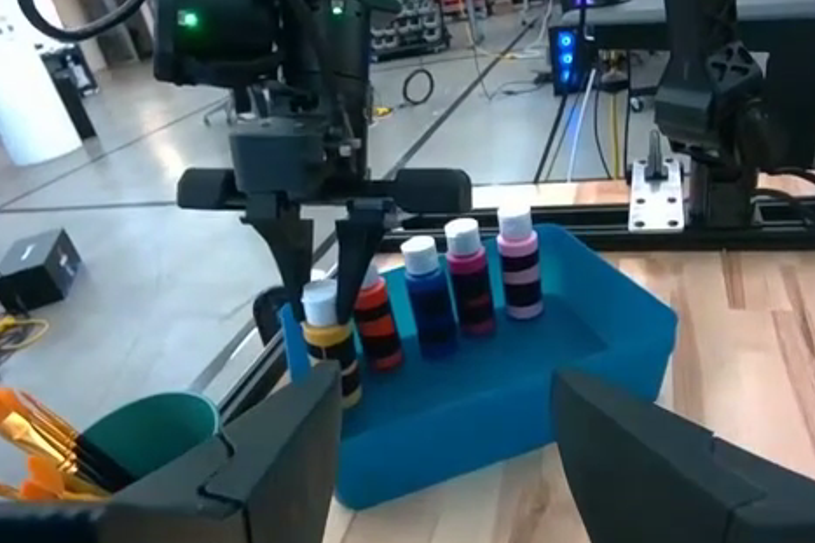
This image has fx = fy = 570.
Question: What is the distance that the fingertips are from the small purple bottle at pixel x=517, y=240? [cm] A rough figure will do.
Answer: 37 cm.

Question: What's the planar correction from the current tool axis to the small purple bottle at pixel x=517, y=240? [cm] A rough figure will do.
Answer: 9 cm to the right, then 7 cm down.

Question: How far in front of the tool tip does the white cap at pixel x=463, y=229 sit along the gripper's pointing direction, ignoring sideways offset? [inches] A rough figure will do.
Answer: 14 in.

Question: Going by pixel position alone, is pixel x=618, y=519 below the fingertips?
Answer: Yes.

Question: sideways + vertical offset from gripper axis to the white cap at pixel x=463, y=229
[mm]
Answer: 42 mm to the right, then 55 mm down.

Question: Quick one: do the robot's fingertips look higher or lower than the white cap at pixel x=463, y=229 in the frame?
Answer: Lower.

